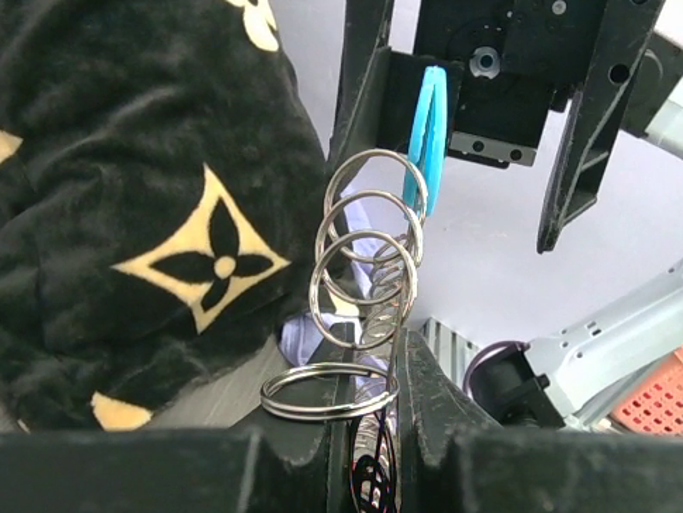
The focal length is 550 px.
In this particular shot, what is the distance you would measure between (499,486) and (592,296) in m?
0.841

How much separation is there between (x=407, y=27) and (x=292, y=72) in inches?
8.95

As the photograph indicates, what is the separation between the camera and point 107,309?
41.2 cm

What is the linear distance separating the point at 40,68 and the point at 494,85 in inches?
13.50

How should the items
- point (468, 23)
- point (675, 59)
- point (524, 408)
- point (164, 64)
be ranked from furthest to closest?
point (524, 408), point (164, 64), point (675, 59), point (468, 23)

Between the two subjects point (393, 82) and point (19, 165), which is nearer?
point (393, 82)

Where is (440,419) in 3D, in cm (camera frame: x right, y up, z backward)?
(1.5, -2.5, -8.3)

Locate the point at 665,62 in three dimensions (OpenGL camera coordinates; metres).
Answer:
(0.200, 0.120, -0.328)

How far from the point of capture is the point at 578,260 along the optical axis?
77.7 centimetres

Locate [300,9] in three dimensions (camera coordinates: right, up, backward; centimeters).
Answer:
(-5.1, 31.8, -72.4)

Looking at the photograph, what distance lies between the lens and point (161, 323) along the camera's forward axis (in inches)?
17.71

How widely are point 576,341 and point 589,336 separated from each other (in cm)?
1.2

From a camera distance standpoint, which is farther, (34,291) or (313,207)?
(313,207)

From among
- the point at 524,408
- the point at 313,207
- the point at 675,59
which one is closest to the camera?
the point at 675,59

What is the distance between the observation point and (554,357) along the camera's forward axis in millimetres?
481

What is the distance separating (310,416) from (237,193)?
39.5 cm

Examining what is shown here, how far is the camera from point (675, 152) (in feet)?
1.220

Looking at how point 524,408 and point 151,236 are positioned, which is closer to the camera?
point 151,236

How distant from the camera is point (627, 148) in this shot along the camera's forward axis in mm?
709

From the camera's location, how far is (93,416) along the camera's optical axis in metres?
0.392

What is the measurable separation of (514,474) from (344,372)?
7.8 centimetres

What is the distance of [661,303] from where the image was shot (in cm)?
45.2

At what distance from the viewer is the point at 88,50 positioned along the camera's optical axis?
43.3 cm
